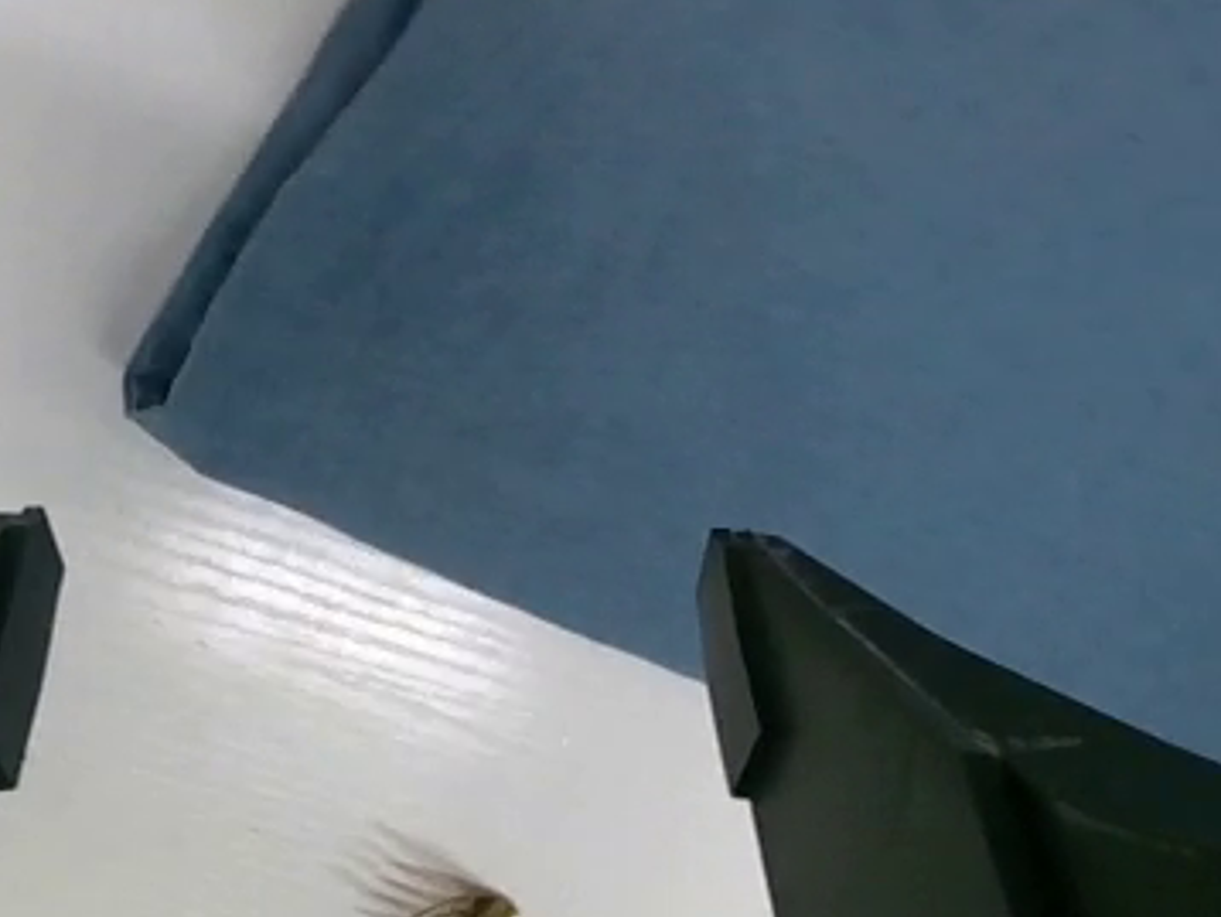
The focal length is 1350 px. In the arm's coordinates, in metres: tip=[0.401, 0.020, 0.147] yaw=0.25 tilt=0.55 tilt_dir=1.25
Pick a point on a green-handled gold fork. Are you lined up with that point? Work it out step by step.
Green-handled gold fork: at (441, 911)
Spot straight below the gripper: (185, 215)
Error right in the picture ≈ 0.057 m
Error up in the picture ≈ -0.209 m
Picture right, in the arm's axes = (cos(yaw), sin(yaw)) = (cos(0.25), sin(0.25)) = (0.969, 0.247)
Picture up, in the arm's axes = (-sin(yaw), cos(yaw)) = (-0.247, 0.969)
Move = error right × picture right + error up × picture up = 0.057 × (0.969, 0.247) + (-0.209) × (-0.247, 0.969) = (0.107, -0.188) m
Target = tip + move = (0.401, 0.020) + (0.107, -0.188) = (0.508, -0.168) m
Length of the move = √(0.107² + (-0.188)²) = 0.216 m
Lined up (within 0.02 m)? 0.216 ≥ 0.02, so no
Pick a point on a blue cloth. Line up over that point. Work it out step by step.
Blue cloth: at (912, 127)
Spot straight below the gripper: (185, 215)
Error right in the picture ≈ 0.162 m
Error up in the picture ≈ 0.009 m
Picture right, in the arm's axes = (cos(yaw), sin(yaw)) = (cos(0.25), sin(0.25)) = (0.969, 0.247)
Picture up, in the arm's axes = (-sin(yaw), cos(yaw)) = (-0.247, 0.969)
Move = error right × picture right + error up × picture up = 0.162 × (0.969, 0.247) + 0.009 × (-0.247, 0.969) = (0.155, 0.049) m
Target = tip + move = (0.401, 0.020) + (0.155, 0.049) = (0.556, 0.069) m
Length of the move = √(0.155² + 0.049²) = 0.163 m
Lined up before the move (within 0.02 m)? 0.163 ≥ 0.02, so no
